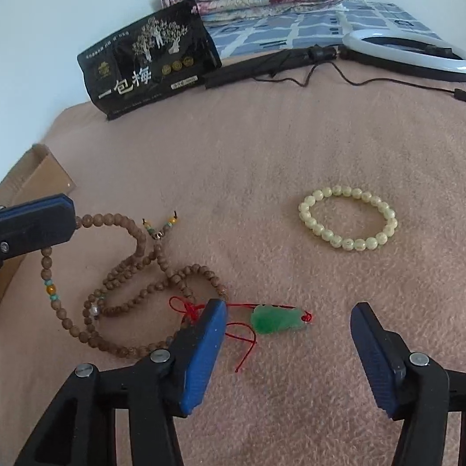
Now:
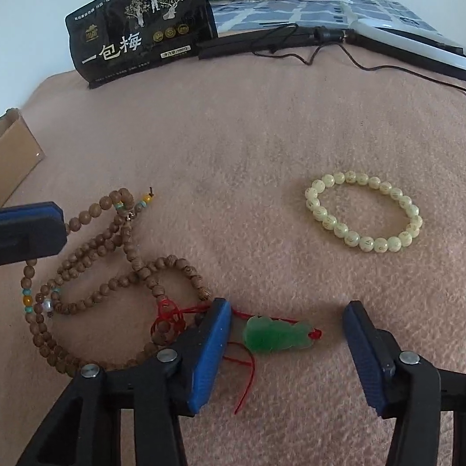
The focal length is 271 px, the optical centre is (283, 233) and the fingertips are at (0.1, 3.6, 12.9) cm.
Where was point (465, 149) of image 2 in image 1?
[445, 152]
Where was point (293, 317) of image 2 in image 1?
[290, 304]
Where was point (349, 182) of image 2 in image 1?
[335, 195]
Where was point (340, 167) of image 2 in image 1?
[328, 183]
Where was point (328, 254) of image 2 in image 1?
[318, 254]
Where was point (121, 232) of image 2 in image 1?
[154, 249]
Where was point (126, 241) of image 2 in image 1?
[159, 255]
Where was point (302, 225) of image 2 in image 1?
[297, 233]
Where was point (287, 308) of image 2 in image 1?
[285, 297]
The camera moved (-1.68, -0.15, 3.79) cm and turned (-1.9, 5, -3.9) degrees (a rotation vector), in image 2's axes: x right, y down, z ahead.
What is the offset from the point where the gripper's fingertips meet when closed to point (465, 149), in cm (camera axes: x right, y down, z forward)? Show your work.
Same point in image 1: (445, 152)
Lens distortion: too large to triangulate
Estimated depth ~ 18.3 cm
Right of the camera ~ 15.3 cm
Down from the camera ~ -7.2 cm
Offset = (right, down, depth) - fingertips = (15.3, -7.2, 18.3) - (0.1, 3.6, 12.9) = (15.2, -10.8, 5.4) cm
Is that point where the fingertips would close? no
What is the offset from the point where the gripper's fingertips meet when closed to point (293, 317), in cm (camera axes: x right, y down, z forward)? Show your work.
Same point in image 1: (290, 304)
Lens distortion: small
With the camera's turn undone = (290, 304) rotated by (1.9, -5, 3.9) degrees = (262, 294)
Parallax in x = 262 - 293 = -31 px
Pixels from centre = 262 - 283 = -21 px
Depth = (focal length * move right - pixels from centre * move ahead) / parallax = (271 * (-1.68) - (-21) * 3.79) / (-31) = (-455.28 - (-79.59)) / (-31) = -375.69 / (-31) = 12.1 cm
Right of the camera ~ 0.4 cm
Down from the camera ~ 3.9 cm
Offset = (right, down, depth) - fingertips = (0.4, 3.9, 12.1) - (0.1, 3.6, 12.9) = (0.3, 0.3, -0.8) cm
Is that point where the fingertips would close? yes
